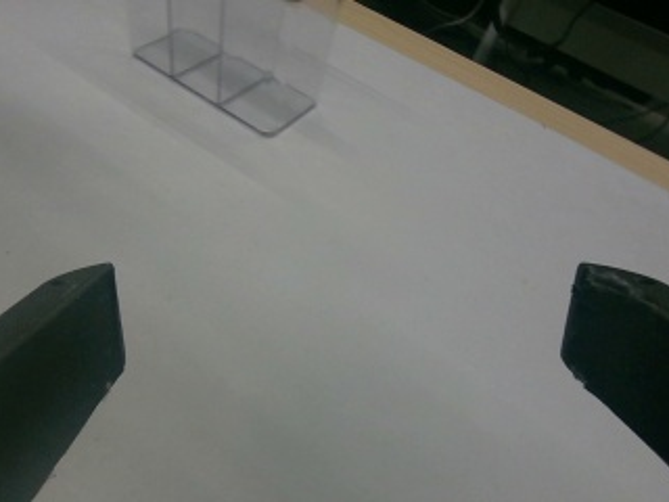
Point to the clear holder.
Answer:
(222, 53)

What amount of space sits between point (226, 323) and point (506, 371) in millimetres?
135

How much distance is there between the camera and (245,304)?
21.1 cm

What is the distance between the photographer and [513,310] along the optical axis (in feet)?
0.814

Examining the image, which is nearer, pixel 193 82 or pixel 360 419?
pixel 360 419

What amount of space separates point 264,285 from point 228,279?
17 mm

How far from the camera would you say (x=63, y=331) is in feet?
0.213

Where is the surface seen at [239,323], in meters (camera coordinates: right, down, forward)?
(-0.044, 0.033, 0.205)

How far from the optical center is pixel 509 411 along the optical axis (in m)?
0.212

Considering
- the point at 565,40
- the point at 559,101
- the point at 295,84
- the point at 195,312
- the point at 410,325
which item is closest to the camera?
the point at 195,312

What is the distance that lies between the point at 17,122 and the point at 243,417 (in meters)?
0.211

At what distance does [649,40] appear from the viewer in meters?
1.315

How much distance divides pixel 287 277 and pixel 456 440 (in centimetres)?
10.5

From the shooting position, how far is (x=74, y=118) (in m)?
0.257

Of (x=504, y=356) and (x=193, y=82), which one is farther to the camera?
(x=193, y=82)

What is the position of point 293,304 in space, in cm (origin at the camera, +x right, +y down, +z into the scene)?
(-2.0, 2.6, 21.8)

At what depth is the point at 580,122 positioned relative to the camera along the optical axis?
17.08 inches

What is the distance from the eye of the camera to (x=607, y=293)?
0.080 metres
